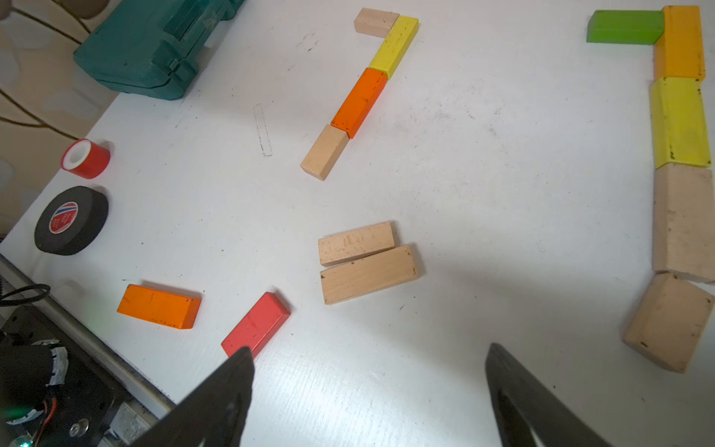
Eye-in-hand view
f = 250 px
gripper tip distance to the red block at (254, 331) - 181 millimetres
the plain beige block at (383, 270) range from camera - 233 millimetres
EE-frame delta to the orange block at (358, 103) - left 6 millimetres, up 70 millimetres and forward 276 millimetres
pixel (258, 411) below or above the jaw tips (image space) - below
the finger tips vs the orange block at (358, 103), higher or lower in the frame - lower
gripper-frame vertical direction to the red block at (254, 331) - down
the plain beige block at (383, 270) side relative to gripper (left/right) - right
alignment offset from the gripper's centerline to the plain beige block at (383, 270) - right 19 millimetres and down 56 millimetres
